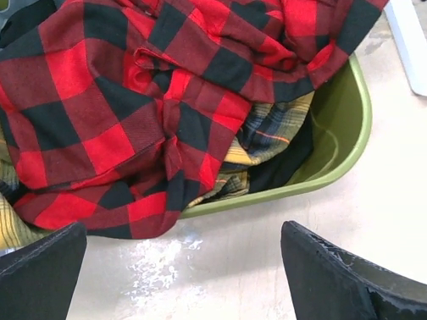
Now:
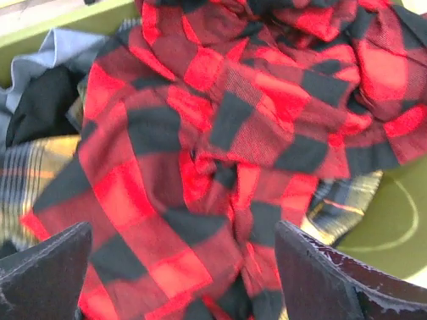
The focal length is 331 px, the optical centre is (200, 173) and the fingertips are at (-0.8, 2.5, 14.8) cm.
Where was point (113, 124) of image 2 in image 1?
[70, 10]
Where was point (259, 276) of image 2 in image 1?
[180, 165]
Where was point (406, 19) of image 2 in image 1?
out of view
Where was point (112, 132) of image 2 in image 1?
[69, 15]
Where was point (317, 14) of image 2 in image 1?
out of view
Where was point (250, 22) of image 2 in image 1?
out of view
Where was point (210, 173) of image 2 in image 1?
[149, 76]
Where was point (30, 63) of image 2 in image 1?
out of view
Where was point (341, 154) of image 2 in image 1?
[269, 84]
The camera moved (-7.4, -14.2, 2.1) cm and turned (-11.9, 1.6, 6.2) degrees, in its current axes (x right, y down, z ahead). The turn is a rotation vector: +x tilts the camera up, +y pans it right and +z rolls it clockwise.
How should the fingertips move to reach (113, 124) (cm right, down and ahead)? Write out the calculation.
Same point in image 1: (70, 10)
Lens distortion: small
Without the rotation = (70, 10) rotated by (11.9, -1.6, -6.2) degrees = (17, -71)
Shift in y = -71 − 124 = -195 px
Pixels from centre = -71 − 173 = -244 px
Depth = (focal length × move down − pixels from centre × move ahead) ÷ shift = (331 × (-14.2) − (-244) × 2.1) ÷ (-195) = (-4700.2 − (-512.4)) ÷ (-195) = -4187.8 ÷ (-195) = 21.5 cm
Right of the camera = (x − centre x) × depth ÷ focal length = (113 − 200) × 21.5 ÷ 331 = -5.7 cm
Down from the camera = (y − centre y) × depth ÷ focal length = (124 − 173) × 21.5 ÷ 331 = -3.2 cm
Offset = (right, down, depth) − fingertips = (-5.7, -3.2, 21.5) − (-0.8, 2.5, 14.8) = (-4.9, -5.7, 6.7) cm
Would the fingertips close on that exact spot? no
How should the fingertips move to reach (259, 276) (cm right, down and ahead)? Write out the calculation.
Same point in image 1: (180, 165)
Lens distortion: small
Without the rotation = (180, 165) rotated by (11.9, -1.6, -6.2) degrees = (165, 98)
Shift in y = 98 − 276 = -178 px
Pixels from centre = 98 − 173 = -75 px
Depth = (focal length × move down − pixels from centre × move ahead) ÷ shift = (331 × (-14.2) − (-75) × 2.1) ÷ (-178) = (-4700.2 − (-157.5)) ÷ (-178) = -4542.7 ÷ (-178) = 25.5 cm
Right of the camera = (x − centre x) × depth ÷ focal length = (259 − 200) × 25.5 ÷ 331 = 4.5 cm
Down from the camera = (y − centre y) × depth ÷ focal length = (276 − 173) × 25.5 ÷ 331 = 7.9 cm
Offset = (right, down, depth) − fingertips = (4.5, 7.9, 25.5) − (-0.8, 2.5, 14.8) = (5.3, 5.4, 10.7) cm
Would the fingertips close on that exact spot? no
